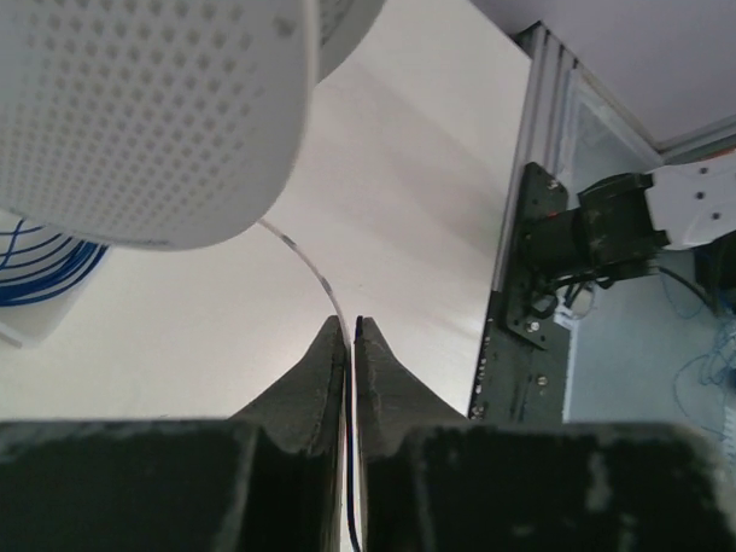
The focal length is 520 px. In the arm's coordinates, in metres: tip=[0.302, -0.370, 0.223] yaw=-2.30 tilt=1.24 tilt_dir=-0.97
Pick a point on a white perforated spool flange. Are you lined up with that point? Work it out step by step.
White perforated spool flange: pixel (95, 96)
Spot straight below the gripper: (165, 374)
Offset right in the image: about -0.074 m
Offset up in the image: about 0.035 m
Image right, in the arm's axes = (cos(yaw), sin(yaw)) = (cos(-2.30), sin(-2.30)) = (-0.666, -0.746)
Image up, in the arm's axes = (-sin(yaw), cos(yaw)) = (0.746, -0.666)
Move = offset right * image right + offset up * image up = -0.074 * (-0.666, -0.746) + 0.035 * (0.746, -0.666) = (0.075, 0.032) m
Goal = tip + move = (0.302, -0.370) + (0.075, 0.032) = (0.377, -0.338) m
Length of the move = sqrt(0.075^2 + 0.032^2) = 0.082 m
Lined up (within 0.02 m)? 0.082 >= 0.02, so no
